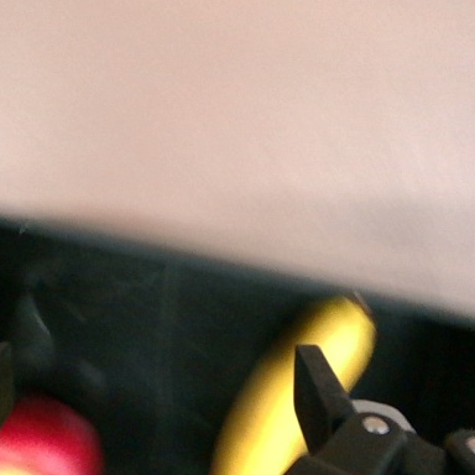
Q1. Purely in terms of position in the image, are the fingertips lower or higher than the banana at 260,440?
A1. higher

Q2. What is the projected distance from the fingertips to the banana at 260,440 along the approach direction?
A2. 99 millimetres

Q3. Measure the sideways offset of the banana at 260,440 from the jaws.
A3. right by 54 millimetres

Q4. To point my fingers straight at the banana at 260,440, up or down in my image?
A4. down

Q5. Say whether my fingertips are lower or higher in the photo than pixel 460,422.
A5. higher

